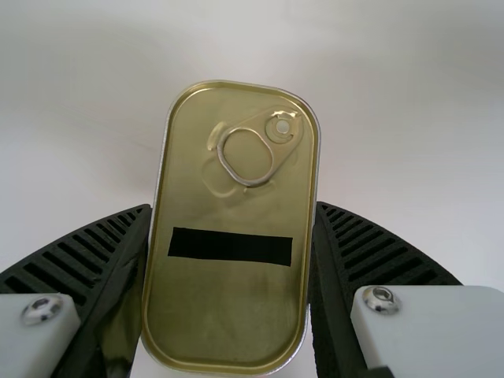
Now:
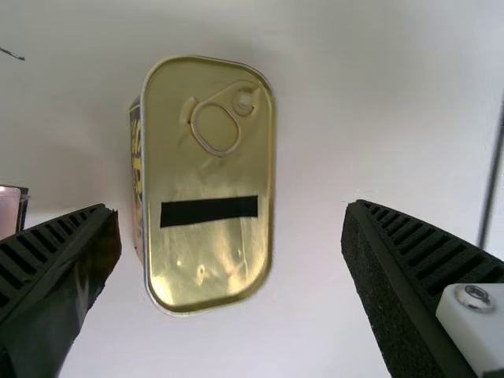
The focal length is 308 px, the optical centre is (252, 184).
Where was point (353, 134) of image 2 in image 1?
[484, 126]
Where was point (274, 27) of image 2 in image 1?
[421, 68]
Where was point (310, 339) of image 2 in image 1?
[475, 280]
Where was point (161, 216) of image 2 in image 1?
moved
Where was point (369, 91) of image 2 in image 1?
[493, 95]
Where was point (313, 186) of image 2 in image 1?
[460, 164]
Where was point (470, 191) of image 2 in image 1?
out of view
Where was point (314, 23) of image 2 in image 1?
[446, 60]
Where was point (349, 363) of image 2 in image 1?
out of view
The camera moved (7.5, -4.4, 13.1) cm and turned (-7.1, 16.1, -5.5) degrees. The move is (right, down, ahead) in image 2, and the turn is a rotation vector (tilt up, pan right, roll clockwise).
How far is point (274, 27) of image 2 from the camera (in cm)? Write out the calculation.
In image 1: (421, 68)
Lens distortion: small
With the camera's turn undone = (421, 68) rotated by (7.1, -16.1, 5.5) degrees = (338, 50)
Shift in x = 338 - 274 = 64 px
Pixels from centre = 338 - 252 = 86 px
Depth = (focal length * move right - pixels from centre * move ahead) / shift = (308 * 7.5 - 86 * 13.1) / 64 = (2310 - 1126.6) / 64 = 1183.4 / 64 = 18.5 cm
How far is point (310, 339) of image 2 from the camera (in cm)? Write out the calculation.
In image 1: (475, 280)
Lens distortion: small
With the camera's turn undone = (475, 280) rotated by (7.1, -16.1, 5.5) degrees = (352, 243)
Shift in y = 243 - 339 = -96 px
Pixels from centre = 243 - 184 = 59 px
Depth = (focal length * move down - pixels from centre * move ahead) / shift = (308 * (-4.4) - 59 * 13.1) / (-96) = (-1355.2 - 772.9) / (-96) = -2128.1 / (-96) = 22.2 cm
